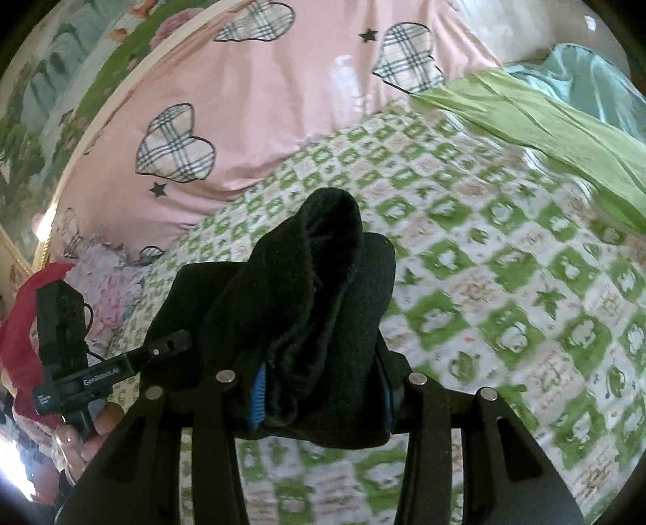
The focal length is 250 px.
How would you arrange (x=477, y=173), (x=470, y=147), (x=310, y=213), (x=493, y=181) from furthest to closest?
1. (x=470, y=147)
2. (x=477, y=173)
3. (x=493, y=181)
4. (x=310, y=213)

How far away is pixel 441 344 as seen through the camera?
15.8cm

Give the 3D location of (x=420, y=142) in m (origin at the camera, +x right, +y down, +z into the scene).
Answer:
(0.156, -0.191, 0.326)

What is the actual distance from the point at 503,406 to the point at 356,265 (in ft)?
0.28

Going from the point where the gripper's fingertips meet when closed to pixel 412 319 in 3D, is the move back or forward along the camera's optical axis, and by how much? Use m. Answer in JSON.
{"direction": "forward", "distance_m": 0.056}

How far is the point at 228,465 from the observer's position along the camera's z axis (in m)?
0.04

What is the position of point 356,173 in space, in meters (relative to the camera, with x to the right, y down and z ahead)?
(0.058, -0.146, 0.369)

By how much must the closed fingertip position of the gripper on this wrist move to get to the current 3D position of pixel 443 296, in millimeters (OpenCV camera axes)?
(99, -12, 53)

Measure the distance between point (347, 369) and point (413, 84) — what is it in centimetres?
58.5

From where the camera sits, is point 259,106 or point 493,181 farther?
point 259,106

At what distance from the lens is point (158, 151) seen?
1.329ft

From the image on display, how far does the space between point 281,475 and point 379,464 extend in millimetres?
85

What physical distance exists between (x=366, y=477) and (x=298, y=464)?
5.6 cm

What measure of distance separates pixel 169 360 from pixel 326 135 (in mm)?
490

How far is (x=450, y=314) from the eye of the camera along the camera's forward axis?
0.554 feet

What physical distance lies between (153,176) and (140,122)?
14.1cm

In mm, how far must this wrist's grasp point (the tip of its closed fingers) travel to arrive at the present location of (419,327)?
91

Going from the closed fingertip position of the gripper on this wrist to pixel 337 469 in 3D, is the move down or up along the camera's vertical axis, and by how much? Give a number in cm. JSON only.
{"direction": "down", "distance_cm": 10.6}

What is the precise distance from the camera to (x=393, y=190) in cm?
29.4

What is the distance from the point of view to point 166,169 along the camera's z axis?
0.42m

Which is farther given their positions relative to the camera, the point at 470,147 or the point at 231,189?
the point at 231,189

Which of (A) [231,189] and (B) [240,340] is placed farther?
(A) [231,189]

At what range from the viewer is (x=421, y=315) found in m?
0.18

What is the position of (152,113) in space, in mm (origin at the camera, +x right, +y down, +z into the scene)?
(-370, -336, 375)

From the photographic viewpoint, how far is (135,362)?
5.51 inches

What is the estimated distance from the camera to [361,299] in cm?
10.6

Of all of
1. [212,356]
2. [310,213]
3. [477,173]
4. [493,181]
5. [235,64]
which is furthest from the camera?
[235,64]
